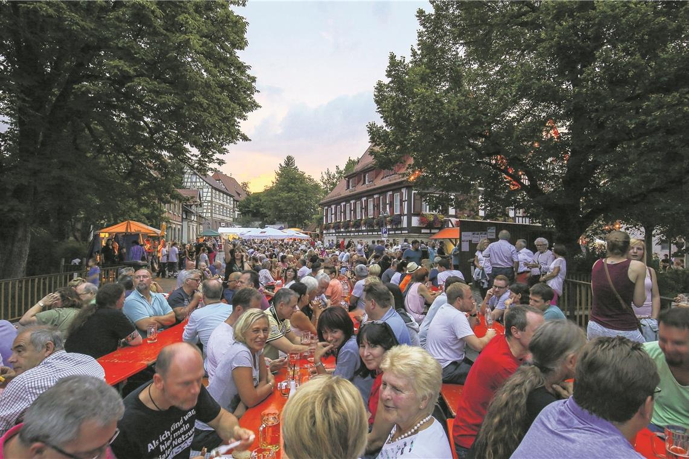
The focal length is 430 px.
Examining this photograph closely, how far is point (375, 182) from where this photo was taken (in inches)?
1602

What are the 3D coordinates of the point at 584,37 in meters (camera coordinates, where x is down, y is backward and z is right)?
(-5.31, -11.88, 6.61)

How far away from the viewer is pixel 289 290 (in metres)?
5.59

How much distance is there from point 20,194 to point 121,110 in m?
3.77

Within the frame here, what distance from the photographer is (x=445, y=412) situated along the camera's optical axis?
165 inches

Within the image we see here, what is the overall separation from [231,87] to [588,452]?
624 inches

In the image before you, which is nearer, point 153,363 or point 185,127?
point 153,363

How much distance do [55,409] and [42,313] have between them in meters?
4.50

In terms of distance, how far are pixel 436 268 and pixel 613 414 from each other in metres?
9.74

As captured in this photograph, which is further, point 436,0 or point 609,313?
point 436,0

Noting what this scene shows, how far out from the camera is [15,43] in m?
12.1

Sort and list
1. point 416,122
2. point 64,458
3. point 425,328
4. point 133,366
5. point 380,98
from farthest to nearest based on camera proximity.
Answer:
point 380,98
point 416,122
point 425,328
point 133,366
point 64,458

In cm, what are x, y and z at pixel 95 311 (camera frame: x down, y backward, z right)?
(97, -504, -291)

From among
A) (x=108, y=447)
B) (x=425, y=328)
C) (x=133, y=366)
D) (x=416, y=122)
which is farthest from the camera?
(x=416, y=122)

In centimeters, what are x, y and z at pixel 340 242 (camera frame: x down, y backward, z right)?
(103, -3397, -31)

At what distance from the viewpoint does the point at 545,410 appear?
212 cm

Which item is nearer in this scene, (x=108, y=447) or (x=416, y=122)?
(x=108, y=447)

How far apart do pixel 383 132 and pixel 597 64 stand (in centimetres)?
743

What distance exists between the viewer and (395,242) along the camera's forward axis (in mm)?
29250

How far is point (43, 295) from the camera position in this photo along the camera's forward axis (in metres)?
11.1

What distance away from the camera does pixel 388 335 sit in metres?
3.52

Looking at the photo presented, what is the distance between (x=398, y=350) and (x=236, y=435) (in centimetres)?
120

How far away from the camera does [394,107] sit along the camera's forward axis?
15031 millimetres
